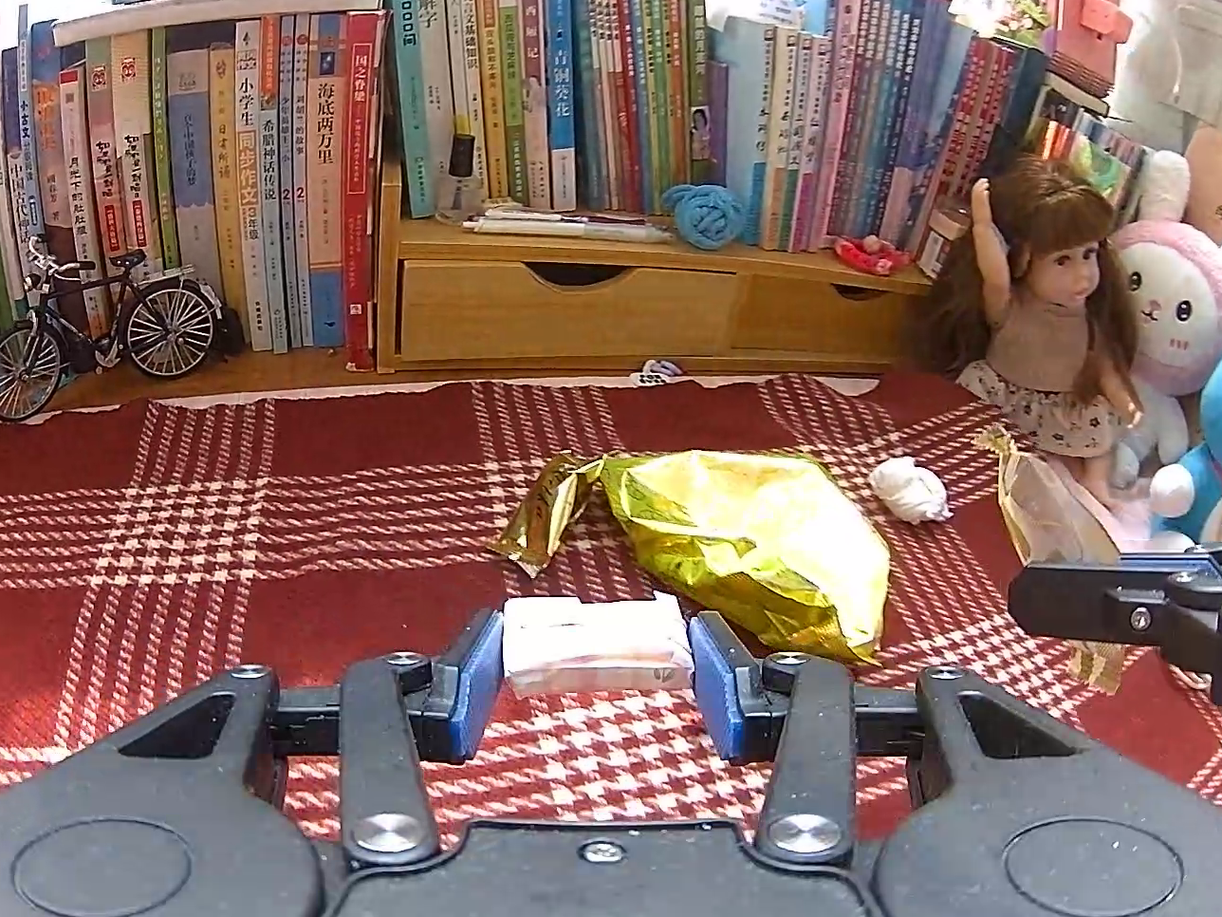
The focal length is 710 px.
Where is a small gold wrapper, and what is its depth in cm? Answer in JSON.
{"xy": [719, 549], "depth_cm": 30.6}
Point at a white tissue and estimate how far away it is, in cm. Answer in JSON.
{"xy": [915, 494], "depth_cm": 40.1}
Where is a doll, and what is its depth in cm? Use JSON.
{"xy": [1025, 313], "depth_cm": 48.4}
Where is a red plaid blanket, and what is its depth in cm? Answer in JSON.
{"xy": [39, 584], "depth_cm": 25.6}
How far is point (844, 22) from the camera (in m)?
0.409
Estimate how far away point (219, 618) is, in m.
0.272
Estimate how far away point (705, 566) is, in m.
0.301
